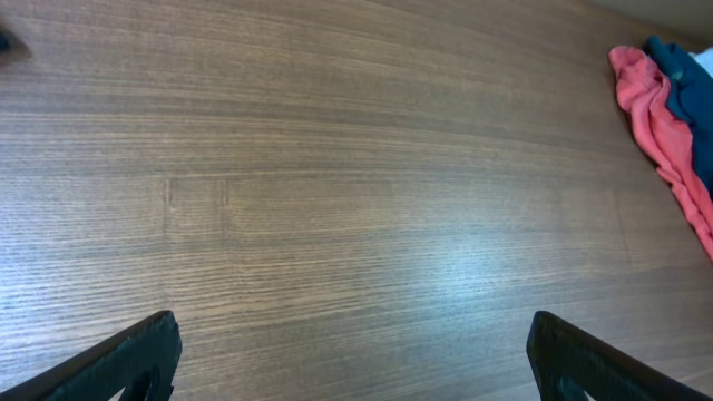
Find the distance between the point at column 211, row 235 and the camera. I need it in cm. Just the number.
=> 24.4
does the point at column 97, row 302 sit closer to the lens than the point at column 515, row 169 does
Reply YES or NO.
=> YES
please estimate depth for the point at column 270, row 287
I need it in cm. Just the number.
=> 25.1
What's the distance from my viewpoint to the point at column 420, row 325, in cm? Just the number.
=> 28.9
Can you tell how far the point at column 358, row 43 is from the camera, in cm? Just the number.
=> 33.7
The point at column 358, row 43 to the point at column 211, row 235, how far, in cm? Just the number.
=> 21.8
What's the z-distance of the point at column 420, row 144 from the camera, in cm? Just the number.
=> 33.6
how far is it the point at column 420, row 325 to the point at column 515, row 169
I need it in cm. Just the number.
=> 19.7
